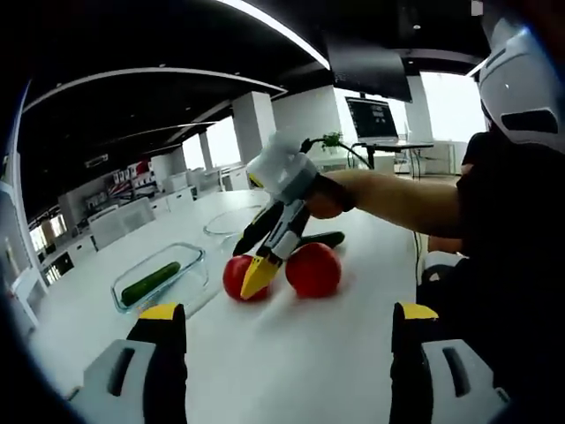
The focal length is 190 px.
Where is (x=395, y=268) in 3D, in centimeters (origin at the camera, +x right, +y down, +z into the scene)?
(17.0, 8.4, 25.3)

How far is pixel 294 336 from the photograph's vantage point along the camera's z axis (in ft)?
0.615

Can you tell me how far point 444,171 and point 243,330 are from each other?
4.923 meters

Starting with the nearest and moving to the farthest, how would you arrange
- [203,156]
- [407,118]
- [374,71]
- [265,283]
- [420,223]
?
[265,283]
[420,223]
[374,71]
[407,118]
[203,156]

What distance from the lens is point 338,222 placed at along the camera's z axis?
0.454m

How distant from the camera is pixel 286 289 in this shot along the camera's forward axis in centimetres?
27.1

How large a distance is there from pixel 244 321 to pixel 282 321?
54 millimetres

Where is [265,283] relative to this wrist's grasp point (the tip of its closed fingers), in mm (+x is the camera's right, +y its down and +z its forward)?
(-25, 30, 86)

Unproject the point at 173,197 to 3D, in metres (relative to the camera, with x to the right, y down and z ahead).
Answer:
(-1.531, -0.232, 2.139)

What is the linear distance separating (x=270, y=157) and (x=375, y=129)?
824 millimetres

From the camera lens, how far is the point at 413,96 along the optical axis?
2.912 metres

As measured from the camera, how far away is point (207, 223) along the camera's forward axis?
0.630 m

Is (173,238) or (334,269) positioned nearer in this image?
(334,269)

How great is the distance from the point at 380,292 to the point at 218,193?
3.970ft

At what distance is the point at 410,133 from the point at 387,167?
7.251 feet

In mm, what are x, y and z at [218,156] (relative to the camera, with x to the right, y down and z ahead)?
(-2166, -1790, 5289)

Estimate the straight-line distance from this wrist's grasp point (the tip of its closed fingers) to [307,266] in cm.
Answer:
10.5

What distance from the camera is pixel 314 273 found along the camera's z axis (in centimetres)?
22.1

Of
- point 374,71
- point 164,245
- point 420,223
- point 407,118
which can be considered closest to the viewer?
point 420,223

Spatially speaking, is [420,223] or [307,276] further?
[420,223]

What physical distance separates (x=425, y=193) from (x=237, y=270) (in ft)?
1.007

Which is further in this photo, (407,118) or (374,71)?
(407,118)

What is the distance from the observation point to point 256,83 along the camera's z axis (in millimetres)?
3401

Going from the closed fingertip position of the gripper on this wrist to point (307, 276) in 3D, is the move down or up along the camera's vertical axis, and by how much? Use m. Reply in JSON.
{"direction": "down", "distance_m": 0.026}

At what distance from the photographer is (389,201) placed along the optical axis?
252 millimetres

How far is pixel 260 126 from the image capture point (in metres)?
4.007

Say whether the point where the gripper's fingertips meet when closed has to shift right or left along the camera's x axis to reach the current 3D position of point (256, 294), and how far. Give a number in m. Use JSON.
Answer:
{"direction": "left", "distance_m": 0.044}
